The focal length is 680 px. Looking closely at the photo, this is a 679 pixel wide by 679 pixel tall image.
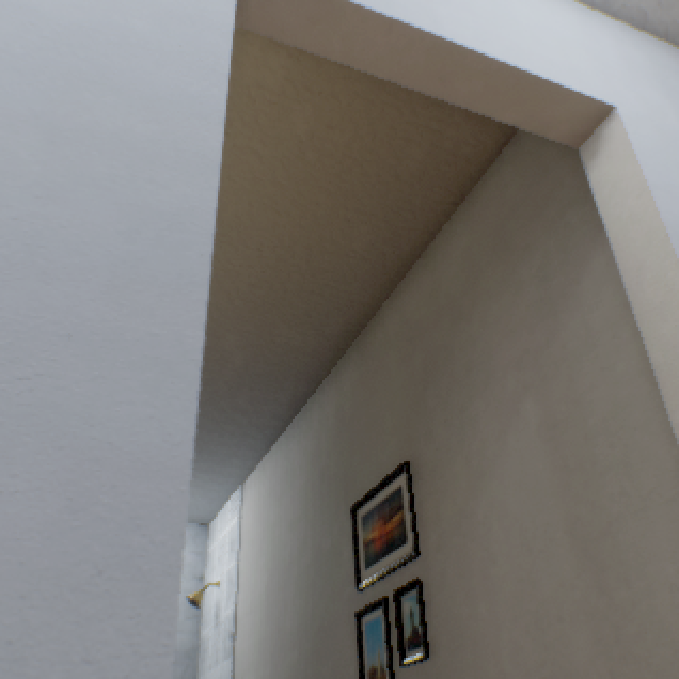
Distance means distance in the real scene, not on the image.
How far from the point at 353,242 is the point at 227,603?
94.0 inches

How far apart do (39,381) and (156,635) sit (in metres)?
0.24

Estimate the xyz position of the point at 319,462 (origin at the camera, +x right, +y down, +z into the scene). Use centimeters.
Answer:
(-9, 52, 290)

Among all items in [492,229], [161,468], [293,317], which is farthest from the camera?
[293,317]

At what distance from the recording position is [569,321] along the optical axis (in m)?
1.58

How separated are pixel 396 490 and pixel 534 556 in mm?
706

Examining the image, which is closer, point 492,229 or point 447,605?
point 447,605

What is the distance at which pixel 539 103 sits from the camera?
4.61ft

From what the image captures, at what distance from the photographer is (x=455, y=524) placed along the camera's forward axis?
1844 millimetres

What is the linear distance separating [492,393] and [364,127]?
32.3 inches

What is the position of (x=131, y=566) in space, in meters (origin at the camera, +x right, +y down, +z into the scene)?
(-0.17, 0.19, 0.56)

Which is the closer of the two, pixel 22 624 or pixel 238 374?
pixel 22 624

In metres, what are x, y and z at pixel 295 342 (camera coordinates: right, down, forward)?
(-0.18, 0.01, 2.80)

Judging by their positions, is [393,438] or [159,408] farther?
[393,438]

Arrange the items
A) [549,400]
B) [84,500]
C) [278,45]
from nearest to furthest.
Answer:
[84,500] < [549,400] < [278,45]

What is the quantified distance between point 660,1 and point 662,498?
3.90 ft

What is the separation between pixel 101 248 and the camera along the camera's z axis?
72 centimetres

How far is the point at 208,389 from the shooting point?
3088mm

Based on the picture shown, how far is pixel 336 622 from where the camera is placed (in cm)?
242

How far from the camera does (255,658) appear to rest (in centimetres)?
316

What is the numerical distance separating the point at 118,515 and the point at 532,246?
56.4 inches

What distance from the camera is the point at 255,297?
2547 millimetres

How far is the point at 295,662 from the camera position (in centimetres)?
270
